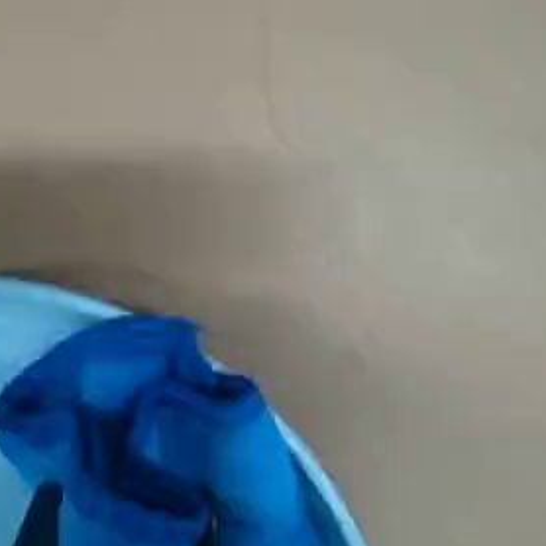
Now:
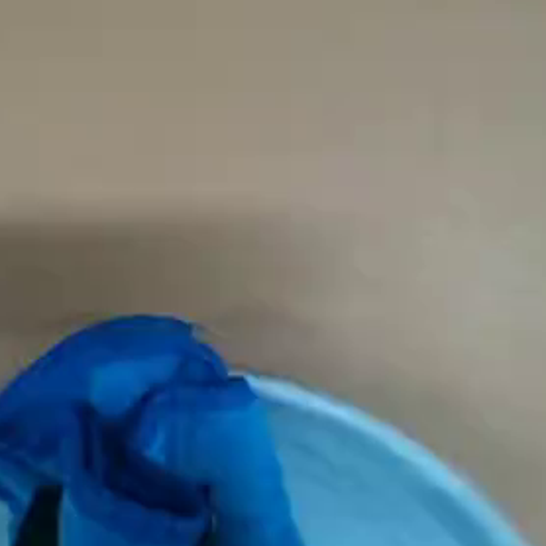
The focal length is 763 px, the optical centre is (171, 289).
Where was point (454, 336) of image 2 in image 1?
[275, 250]
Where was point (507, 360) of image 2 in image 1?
[327, 274]
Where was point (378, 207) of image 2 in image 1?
[200, 117]
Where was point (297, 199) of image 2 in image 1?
[118, 108]
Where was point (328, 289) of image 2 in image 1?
[150, 201]
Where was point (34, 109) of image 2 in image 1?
out of view
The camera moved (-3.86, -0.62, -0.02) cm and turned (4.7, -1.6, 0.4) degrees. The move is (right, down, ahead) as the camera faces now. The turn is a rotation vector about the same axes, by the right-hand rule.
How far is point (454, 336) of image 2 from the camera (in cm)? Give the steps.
In image 1: (275, 250)
Lens distortion: small
Corrected for the turn = (275, 250) rotated by (-4.7, 1.6, -0.4) degrees = (297, 312)
Disparity in x = 297 − 454 = -157 px
Pixels from centre = 297 − 171 = 126 px
Depth = (focal length × move right − pixels from centre × move ahead) ÷ disparity = (763 × (-3.86) − 126 × (-0.02)) ÷ (-157) = (-2945.18 − (-2.52)) ÷ (-157) = -2942.66 ÷ (-157) = 18.7 cm
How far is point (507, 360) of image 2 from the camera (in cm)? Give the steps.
In image 1: (327, 274)
Lens distortion: small
Corrected for the turn = (327, 274) rotated by (-4.7, 1.6, -0.4) degrees = (350, 336)
Disparity in x = 350 − 507 = -157 px
Pixels from centre = 350 − 171 = 179 px
Depth = (focal length × move right − pixels from centre × move ahead) ÷ disparity = (763 × (-3.86) − 179 × (-0.02)) ÷ (-157) = (-2945.18 − (-3.58)) ÷ (-157) = -2941.6 ÷ (-157) = 18.7 cm
